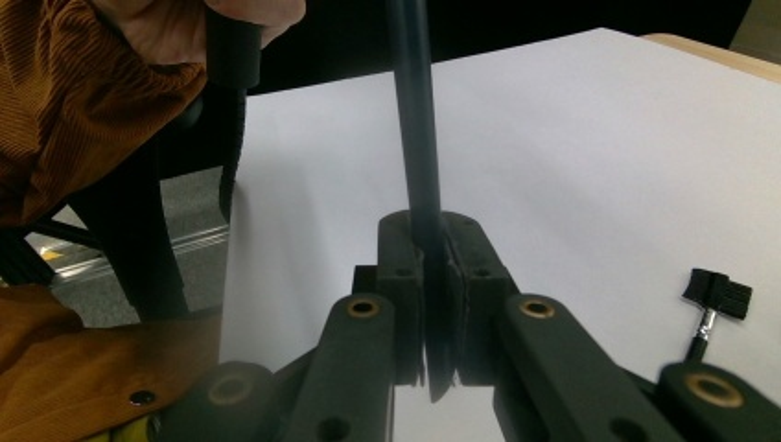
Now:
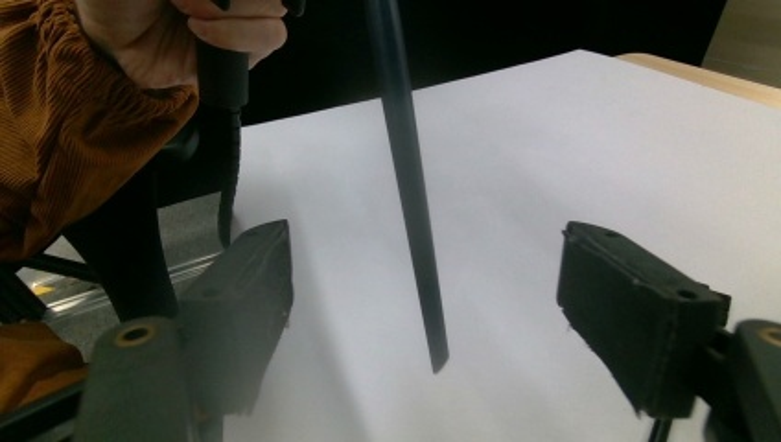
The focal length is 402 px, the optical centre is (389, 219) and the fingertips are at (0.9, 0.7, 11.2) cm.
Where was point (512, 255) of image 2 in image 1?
[521, 235]
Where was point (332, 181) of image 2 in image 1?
[338, 154]
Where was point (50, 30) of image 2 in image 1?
out of view
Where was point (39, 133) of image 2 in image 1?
[41, 104]
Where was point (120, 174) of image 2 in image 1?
[123, 148]
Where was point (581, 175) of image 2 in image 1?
[596, 157]
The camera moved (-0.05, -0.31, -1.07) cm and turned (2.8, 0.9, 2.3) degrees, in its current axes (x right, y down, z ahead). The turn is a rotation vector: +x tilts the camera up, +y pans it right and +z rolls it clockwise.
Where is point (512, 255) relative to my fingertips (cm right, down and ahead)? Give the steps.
Same point in image 1: (521, 235)
Lens distortion: small
With the camera's turn undone = (521, 235) rotated by (-2.8, -0.9, -2.3) degrees = (515, 249)
Parallax in y = 249 - 255 = -6 px, too small to triangulate
Depth by eye ≈ 26.2 cm
Right of the camera = (x - centre x) * depth / focal length = (512 - 389) * 26.2 / 402 = 8.0 cm
Down from the camera = (y - centre y) * depth / focal length = (255 - 219) * 26.2 / 402 = 2.3 cm
From the fingertips = (right, down, depth) - fingertips = (8.0, 2.3, 26.2) - (0.9, 0.7, 11.2) = (7.1, 1.6, 15.0) cm
Between the fingers? no
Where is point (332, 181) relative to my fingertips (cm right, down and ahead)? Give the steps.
Same point in image 1: (338, 154)
Lens distortion: small
With the camera's turn undone = (338, 154) rotated by (-2.8, -0.9, -2.3) degrees = (330, 176)
Parallax in y = 176 - 181 = -5 px, too small to triangulate
Depth by eye ≈ 37.0 cm
Right of the camera = (x - centre x) * depth / focal length = (332 - 389) * 37.0 / 402 = -5.2 cm
Down from the camera = (y - centre y) * depth / focal length = (181 - 219) * 37.0 / 402 = -3.5 cm
From the fingertips = (right, down, depth) - fingertips = (-5.2, -3.5, 37.0) - (0.9, 0.7, 11.2) = (-6.1, -4.2, 25.8) cm
Between the fingers? no
